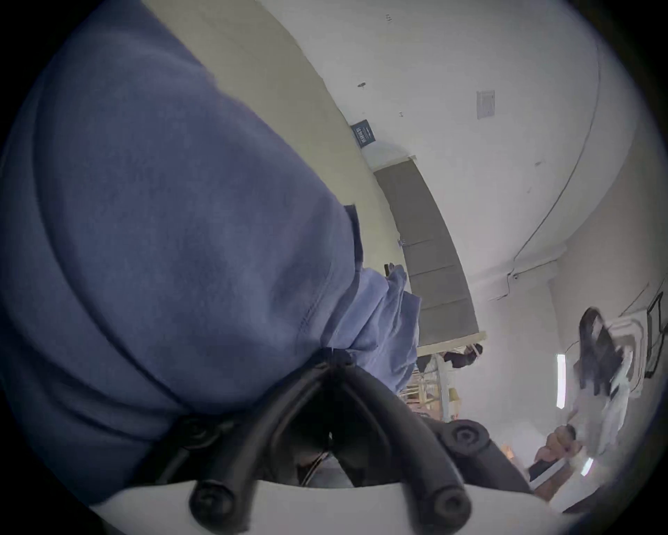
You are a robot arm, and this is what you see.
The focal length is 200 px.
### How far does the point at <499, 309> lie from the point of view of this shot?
roughly 373.2cm

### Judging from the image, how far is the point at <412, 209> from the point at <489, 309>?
roughly 462.8cm

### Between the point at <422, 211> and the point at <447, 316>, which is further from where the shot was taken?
the point at <422, 211>

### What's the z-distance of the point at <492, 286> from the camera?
roughly 401.4cm

